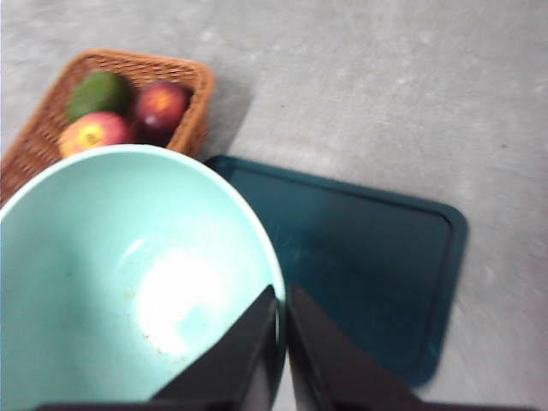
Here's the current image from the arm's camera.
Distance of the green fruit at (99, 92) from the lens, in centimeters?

40.3 centimeters.

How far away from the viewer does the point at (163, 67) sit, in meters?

0.410 meters.

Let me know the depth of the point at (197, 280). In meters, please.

0.178 meters.

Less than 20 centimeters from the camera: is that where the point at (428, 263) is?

No.

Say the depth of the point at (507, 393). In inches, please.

11.0 inches.

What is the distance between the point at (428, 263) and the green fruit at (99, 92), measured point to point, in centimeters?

36.2 centimeters.

